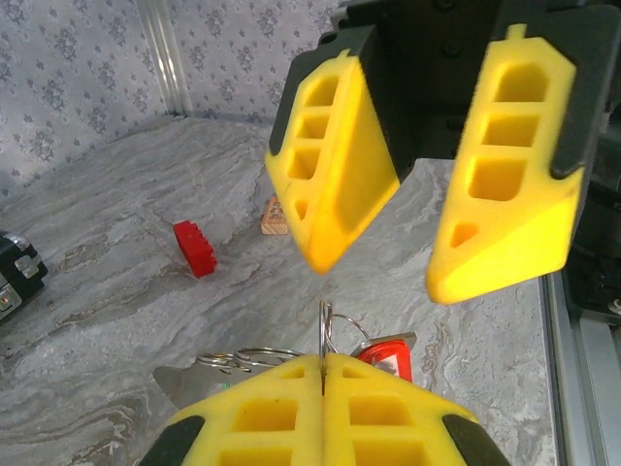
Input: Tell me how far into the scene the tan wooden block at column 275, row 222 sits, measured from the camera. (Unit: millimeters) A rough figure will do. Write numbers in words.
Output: Four hundred forty-one millimetres.
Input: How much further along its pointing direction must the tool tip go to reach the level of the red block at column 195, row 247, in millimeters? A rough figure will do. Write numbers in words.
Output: Two hundred seventy-three millimetres.
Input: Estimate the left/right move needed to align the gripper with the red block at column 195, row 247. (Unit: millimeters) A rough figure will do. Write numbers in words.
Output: Left: one hundred twenty-six millimetres.
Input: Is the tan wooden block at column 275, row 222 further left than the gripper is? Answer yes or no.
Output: Yes.
